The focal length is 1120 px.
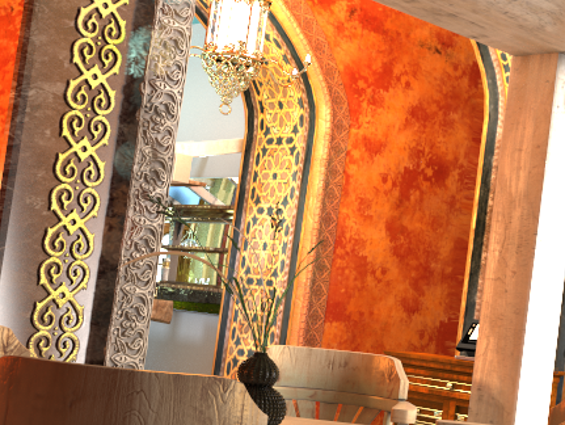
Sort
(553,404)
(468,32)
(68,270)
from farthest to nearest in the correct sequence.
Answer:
(553,404)
(68,270)
(468,32)

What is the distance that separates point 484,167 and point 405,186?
2.44 metres

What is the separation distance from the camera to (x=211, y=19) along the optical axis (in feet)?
29.6

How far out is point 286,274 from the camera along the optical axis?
10664 millimetres

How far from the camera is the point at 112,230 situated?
566 cm

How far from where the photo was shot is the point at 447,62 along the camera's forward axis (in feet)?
38.2

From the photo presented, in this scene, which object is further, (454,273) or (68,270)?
(454,273)

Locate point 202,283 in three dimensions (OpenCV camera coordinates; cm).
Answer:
(-80, 79, 1261)

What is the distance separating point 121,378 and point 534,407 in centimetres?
238

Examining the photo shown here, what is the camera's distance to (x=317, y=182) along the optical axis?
34.6 feet

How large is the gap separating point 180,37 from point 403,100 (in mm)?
5794

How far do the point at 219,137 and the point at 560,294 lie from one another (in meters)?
8.67

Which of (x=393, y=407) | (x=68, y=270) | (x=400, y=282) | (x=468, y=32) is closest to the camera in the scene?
(x=393, y=407)

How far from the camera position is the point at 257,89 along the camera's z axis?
11247 mm

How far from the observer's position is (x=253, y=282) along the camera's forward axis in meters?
11.0

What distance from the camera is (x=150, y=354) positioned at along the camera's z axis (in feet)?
43.6

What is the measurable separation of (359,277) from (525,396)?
21.7 ft

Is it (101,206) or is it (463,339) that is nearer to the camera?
(101,206)

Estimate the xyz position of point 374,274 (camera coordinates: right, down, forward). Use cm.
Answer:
(93, 62, 1108)

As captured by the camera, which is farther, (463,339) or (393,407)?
(463,339)

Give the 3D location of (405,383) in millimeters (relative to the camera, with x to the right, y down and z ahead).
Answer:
(499, 673, 4369)

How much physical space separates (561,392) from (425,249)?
372 centimetres

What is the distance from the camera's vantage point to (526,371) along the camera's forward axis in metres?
4.35
